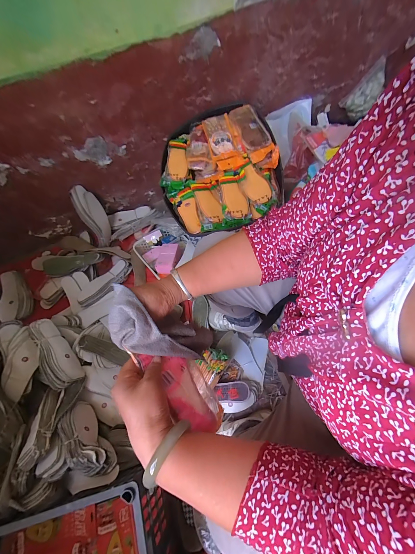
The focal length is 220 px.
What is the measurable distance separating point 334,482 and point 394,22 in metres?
1.53

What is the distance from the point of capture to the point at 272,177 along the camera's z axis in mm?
680

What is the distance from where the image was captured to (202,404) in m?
0.31

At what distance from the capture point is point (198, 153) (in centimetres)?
74.3

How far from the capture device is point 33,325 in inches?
29.87

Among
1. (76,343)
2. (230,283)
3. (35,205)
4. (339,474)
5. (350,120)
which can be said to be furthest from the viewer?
(350,120)

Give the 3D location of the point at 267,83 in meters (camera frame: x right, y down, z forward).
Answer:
(0.239, -0.723, 0.925)

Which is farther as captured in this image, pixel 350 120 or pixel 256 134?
pixel 350 120

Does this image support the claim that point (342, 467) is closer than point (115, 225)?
Yes

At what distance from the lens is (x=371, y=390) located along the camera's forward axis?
6.39 inches

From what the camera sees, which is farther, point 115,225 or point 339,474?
point 115,225

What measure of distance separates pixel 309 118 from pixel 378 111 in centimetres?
94.0

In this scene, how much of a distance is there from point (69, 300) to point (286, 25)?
1229mm

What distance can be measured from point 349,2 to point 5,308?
167.8cm

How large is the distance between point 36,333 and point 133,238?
517 millimetres

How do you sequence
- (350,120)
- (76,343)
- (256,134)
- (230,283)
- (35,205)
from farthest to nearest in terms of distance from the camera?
(350,120) → (35,205) → (76,343) → (256,134) → (230,283)

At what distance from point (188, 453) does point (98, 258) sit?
0.88m

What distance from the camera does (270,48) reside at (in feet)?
2.74

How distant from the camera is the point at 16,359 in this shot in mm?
717

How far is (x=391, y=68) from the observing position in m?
1.08

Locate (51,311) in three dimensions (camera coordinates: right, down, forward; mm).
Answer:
(-627, 156, 942)

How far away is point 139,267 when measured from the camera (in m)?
0.95

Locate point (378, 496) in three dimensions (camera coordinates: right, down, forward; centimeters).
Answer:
(14.5, 18.6, 15.3)
